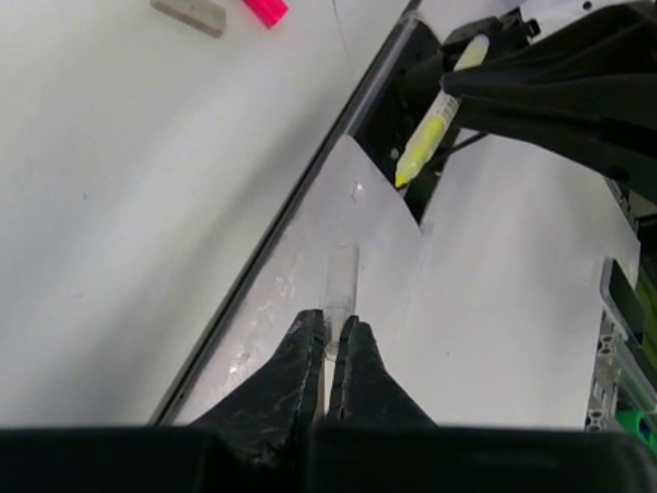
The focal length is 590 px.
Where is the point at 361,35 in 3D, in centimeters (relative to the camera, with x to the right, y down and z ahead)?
(3.2, -20.2, 57.1)

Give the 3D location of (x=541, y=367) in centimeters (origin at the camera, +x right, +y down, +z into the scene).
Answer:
(25.7, 14.6, 69.3)

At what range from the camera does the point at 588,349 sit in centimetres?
79.0

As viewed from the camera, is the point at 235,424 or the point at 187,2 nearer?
the point at 235,424

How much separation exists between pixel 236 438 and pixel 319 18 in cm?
51.1

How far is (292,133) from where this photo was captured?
1.580ft

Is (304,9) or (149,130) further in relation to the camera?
(304,9)

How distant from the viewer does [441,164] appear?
0.629 m

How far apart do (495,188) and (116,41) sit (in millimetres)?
459

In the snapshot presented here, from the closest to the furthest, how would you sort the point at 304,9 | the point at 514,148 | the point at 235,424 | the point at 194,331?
the point at 235,424 < the point at 194,331 < the point at 304,9 < the point at 514,148

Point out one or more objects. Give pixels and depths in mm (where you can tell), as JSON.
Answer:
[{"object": "small clear cap", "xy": [342, 271]}, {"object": "grey eraser", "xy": [188, 6], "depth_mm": 423}]

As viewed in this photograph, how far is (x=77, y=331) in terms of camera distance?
33.6cm

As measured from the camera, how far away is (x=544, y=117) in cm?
22.0

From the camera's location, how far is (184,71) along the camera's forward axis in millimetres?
421

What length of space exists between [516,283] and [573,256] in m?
0.175

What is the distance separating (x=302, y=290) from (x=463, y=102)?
9.47 inches

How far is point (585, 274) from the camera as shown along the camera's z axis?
0.827m

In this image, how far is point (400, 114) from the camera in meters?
0.568
